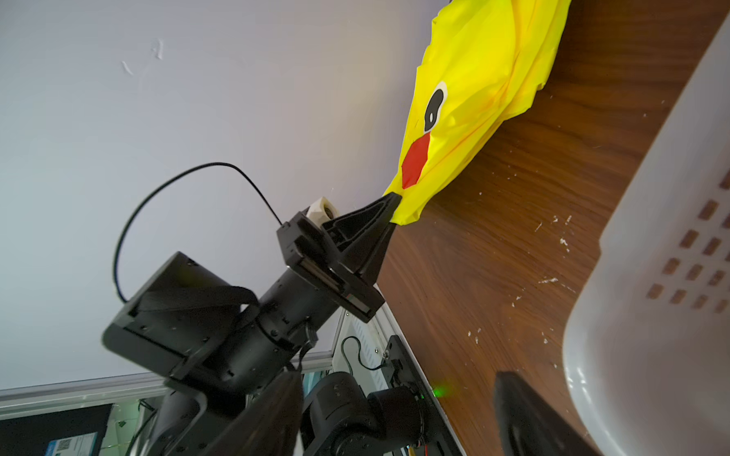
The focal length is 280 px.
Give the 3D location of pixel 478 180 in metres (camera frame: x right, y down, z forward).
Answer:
(0.126, -0.049, 0.298)

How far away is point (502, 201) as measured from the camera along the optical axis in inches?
10.51

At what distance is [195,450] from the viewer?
22.5 centimetres

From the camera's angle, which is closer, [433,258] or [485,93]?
[485,93]

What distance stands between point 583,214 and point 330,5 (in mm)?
396

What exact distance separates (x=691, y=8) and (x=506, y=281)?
0.672ft

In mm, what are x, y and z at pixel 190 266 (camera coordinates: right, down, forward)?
(-135, 28, 221)

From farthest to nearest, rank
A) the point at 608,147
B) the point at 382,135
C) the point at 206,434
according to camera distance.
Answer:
the point at 382,135
the point at 206,434
the point at 608,147

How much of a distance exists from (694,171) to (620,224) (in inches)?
0.97

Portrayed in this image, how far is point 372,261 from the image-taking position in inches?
9.46

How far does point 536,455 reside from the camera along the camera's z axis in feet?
0.231

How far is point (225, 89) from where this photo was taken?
1.306ft

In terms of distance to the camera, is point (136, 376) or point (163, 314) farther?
point (136, 376)

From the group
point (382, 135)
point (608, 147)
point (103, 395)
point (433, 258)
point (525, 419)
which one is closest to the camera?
point (525, 419)

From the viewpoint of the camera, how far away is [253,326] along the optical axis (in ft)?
0.764

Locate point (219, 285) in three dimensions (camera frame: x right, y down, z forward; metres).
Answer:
(-0.117, 0.044, 0.230)

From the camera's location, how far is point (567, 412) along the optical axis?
196 mm

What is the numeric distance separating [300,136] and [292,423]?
0.420m

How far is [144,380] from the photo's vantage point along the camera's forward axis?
566mm

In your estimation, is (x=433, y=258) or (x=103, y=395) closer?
(x=433, y=258)

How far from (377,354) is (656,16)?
18.63 inches

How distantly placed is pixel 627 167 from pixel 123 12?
1.706 ft

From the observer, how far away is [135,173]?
414mm
